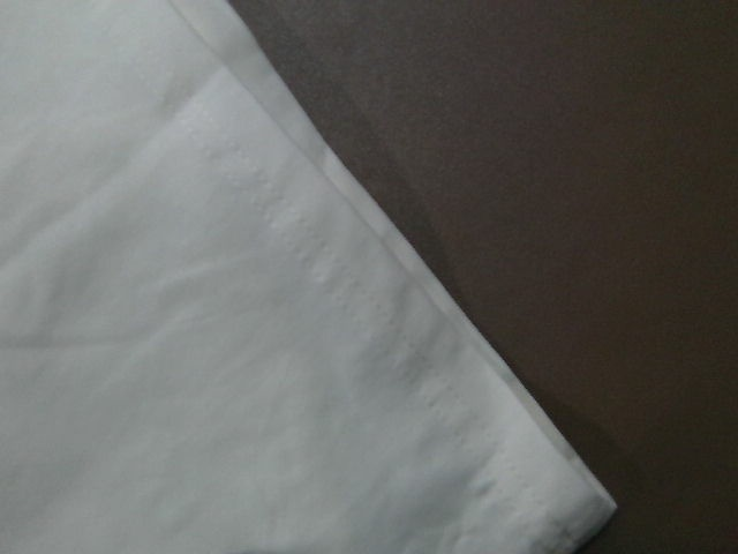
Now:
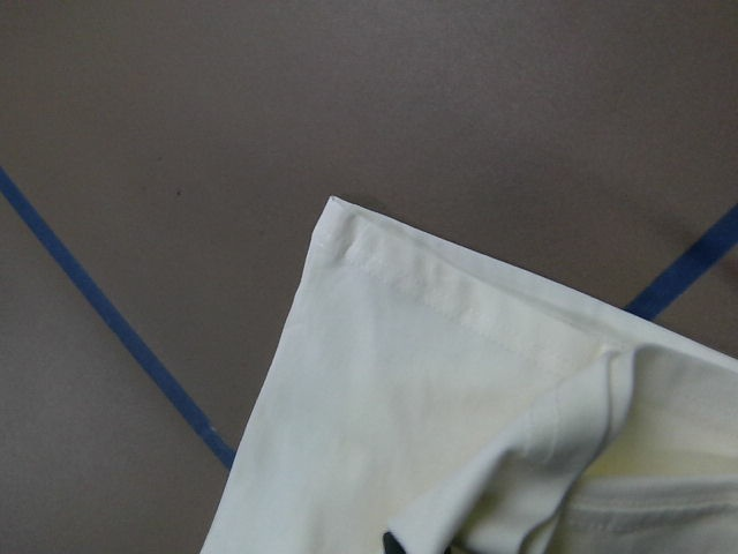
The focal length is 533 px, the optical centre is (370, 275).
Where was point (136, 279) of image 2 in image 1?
out of view
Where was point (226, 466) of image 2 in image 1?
out of view
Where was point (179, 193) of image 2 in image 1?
out of view
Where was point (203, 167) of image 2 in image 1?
out of view
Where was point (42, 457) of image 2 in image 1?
out of view
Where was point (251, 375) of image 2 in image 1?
out of view
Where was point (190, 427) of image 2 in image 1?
out of view
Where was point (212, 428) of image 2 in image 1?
out of view
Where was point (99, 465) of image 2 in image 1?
out of view
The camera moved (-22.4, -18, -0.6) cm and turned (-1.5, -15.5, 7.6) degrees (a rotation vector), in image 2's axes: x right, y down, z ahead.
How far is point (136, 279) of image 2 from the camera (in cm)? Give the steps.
In image 1: out of view, so can't triangulate
Depth: about 27.2 cm
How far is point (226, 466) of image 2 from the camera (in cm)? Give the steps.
In image 1: out of view, so can't triangulate
Depth: about 25.5 cm
